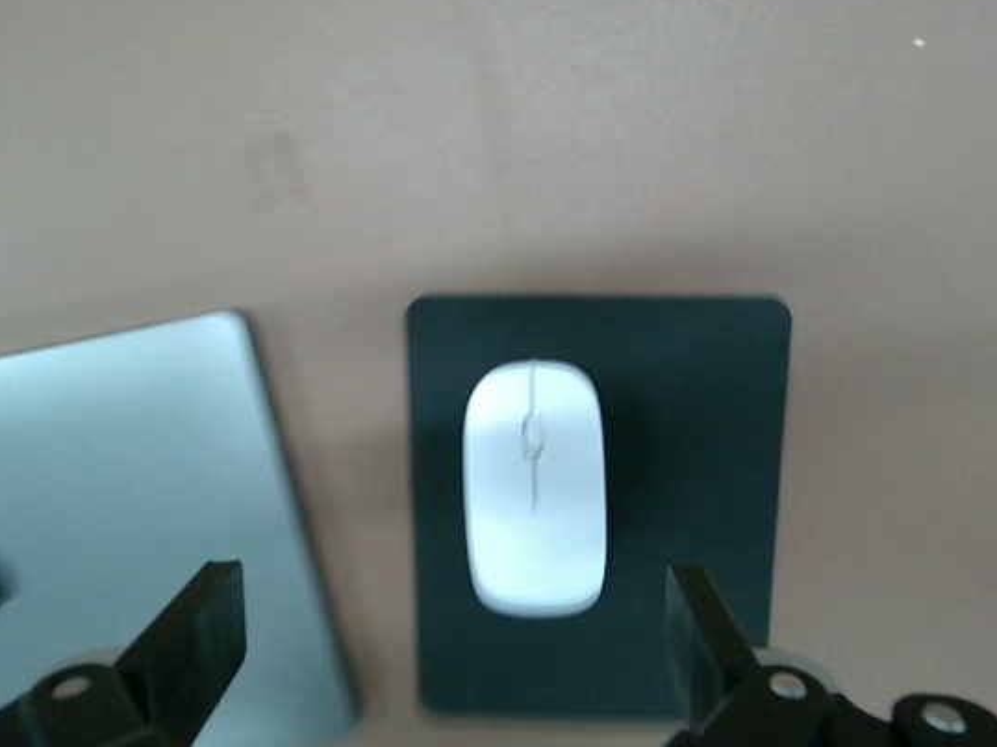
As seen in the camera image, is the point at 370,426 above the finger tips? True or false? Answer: True.
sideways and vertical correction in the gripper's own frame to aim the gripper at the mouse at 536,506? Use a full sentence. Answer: Aligning the claw with the mouse at 536,506 in the gripper's own frame takes 1.0 in right and 1.2 in down.
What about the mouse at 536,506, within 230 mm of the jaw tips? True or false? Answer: true
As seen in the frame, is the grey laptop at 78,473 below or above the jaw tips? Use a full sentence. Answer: The grey laptop at 78,473 appears above the jaw tips in the frame.
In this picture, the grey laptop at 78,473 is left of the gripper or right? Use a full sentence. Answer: In the photo, the grey laptop at 78,473 is found to the left of the gripper.
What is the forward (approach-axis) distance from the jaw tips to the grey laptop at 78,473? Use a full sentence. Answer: The grey laptop at 78,473 lies ahead of the gripper tips, along the gripper axis, by 5.9 in.
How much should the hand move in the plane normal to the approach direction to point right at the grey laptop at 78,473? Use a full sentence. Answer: The alignment correction needed for the grey laptop at 78,473 in gripper coordinates is 7.0 in left and 0.9 in down.
